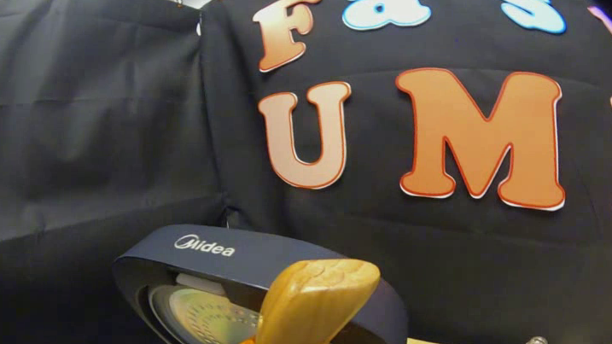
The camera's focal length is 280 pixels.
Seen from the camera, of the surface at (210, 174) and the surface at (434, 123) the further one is the surface at (210, 174).
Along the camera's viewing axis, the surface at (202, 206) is 84 centimeters out.
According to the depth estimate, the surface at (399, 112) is 59 centimeters from the camera.
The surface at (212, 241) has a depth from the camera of 13 centimeters.
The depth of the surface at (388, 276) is 62 centimeters.
